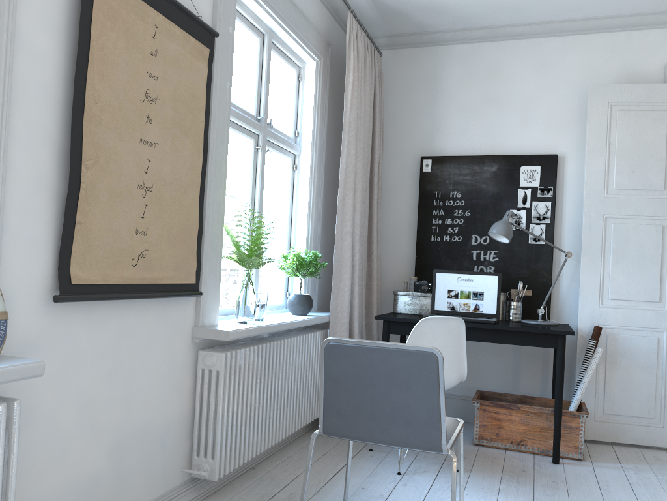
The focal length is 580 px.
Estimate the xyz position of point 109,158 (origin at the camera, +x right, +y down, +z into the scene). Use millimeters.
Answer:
(-736, -335, 1896)

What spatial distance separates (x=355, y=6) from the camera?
3.92 m

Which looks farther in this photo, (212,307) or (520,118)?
(520,118)

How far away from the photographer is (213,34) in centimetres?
245

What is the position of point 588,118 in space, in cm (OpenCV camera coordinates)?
(168, -94, 380)

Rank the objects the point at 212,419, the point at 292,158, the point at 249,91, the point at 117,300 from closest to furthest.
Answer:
the point at 117,300
the point at 212,419
the point at 249,91
the point at 292,158

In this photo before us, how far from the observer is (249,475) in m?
2.84

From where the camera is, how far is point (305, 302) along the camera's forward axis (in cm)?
338

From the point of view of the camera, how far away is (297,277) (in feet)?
12.0

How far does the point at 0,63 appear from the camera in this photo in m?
1.53

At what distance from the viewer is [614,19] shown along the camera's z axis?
3.85 metres

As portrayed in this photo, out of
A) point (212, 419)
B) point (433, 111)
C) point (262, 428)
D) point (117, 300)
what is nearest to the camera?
point (117, 300)

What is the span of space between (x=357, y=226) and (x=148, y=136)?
186 cm

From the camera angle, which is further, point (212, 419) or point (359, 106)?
point (359, 106)

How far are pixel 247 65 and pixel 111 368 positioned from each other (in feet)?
5.93

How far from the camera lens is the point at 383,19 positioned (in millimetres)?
4084

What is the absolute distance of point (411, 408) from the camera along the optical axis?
1935mm

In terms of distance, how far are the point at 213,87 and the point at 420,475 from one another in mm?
2138

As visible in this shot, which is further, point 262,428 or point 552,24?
point 552,24

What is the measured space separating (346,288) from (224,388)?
1.34 m

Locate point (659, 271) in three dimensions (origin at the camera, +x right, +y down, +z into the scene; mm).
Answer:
(2087, 68, 3697)

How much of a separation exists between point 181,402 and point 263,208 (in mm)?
1305

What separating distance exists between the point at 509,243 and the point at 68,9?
3.14 metres
